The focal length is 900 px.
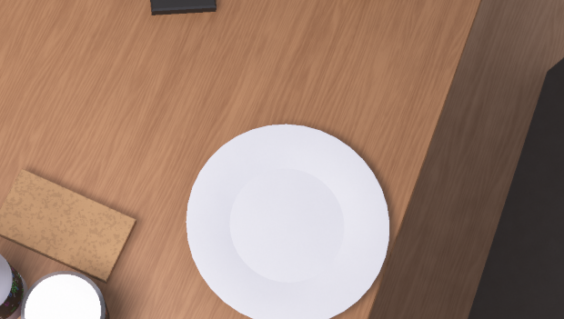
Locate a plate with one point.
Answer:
(287, 224)

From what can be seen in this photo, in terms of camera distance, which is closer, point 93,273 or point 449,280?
point 93,273

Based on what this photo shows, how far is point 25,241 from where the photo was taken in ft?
2.939

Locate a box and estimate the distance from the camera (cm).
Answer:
(64, 225), 90.5 cm

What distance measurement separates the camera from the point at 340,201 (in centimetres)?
97.3

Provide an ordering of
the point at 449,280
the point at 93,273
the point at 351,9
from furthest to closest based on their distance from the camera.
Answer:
the point at 449,280
the point at 351,9
the point at 93,273

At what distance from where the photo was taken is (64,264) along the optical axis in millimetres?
908

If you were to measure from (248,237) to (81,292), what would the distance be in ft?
0.678

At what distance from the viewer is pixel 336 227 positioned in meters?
0.965

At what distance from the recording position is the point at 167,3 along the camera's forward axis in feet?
3.261

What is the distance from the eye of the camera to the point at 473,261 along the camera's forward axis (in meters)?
1.872

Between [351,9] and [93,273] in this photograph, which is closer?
[93,273]

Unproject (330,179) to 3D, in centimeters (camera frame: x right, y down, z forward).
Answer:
(5.2, 2.2, 97.6)

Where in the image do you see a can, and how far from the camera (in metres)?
[65, 315], 0.798 metres

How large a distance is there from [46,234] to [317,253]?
280 millimetres

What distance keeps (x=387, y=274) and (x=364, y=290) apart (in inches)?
35.96

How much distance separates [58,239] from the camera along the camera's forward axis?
901 mm

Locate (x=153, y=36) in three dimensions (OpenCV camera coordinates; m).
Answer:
(-0.142, -0.136, 0.997)

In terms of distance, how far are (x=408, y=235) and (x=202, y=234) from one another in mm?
998

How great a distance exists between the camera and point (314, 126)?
3.268 ft
